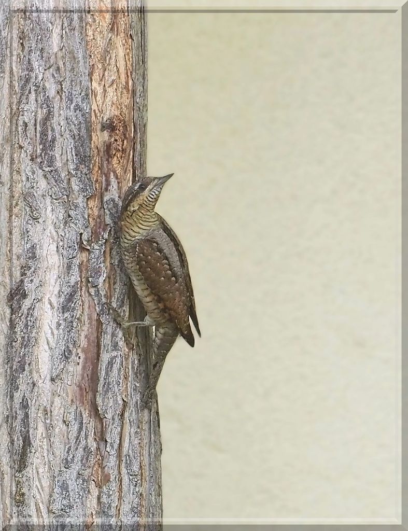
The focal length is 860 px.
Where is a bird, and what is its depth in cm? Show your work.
Position in the image: (156, 272)
Edge pixels: (140, 178), (150, 406)
Apparent size = sqrt((150 - 140)^2 + (406 - 178)^2) = 228 px
Real size: about 15.5 cm
Depth = focal length * real size / apparent size = 860 * 15.5 / 228 = 58.5 cm
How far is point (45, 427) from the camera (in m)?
0.562
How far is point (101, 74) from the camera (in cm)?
56.8
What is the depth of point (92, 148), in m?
0.566
